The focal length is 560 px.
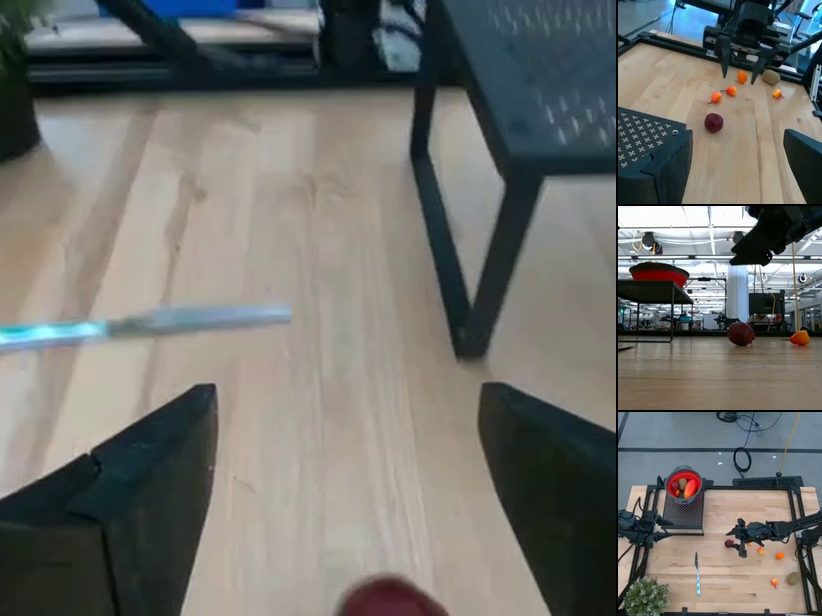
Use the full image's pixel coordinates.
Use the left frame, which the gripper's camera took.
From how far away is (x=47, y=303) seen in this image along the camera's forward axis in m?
0.34

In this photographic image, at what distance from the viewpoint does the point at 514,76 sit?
250 millimetres

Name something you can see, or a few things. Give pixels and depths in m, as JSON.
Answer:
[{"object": "knife", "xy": [93, 329], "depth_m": 0.328}]

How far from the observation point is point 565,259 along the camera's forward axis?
36.9 centimetres

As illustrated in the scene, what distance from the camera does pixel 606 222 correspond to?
0.39 meters

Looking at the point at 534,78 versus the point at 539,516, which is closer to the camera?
the point at 539,516

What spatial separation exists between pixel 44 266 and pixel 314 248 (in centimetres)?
18.3

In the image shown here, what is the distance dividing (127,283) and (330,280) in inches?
5.19

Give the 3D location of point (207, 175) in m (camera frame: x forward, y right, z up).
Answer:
(0.432, -0.079, 0.104)

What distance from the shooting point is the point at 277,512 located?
25.7 cm

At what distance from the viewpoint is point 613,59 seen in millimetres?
261

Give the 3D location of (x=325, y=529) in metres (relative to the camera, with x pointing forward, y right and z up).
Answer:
(0.252, 0.008, -0.101)

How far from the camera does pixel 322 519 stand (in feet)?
0.84

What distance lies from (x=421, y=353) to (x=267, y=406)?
3.68 inches

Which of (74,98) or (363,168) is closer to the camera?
(363,168)

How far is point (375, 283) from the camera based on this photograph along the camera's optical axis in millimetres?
354

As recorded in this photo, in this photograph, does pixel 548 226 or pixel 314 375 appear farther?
pixel 548 226

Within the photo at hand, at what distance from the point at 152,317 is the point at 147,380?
4.6 cm
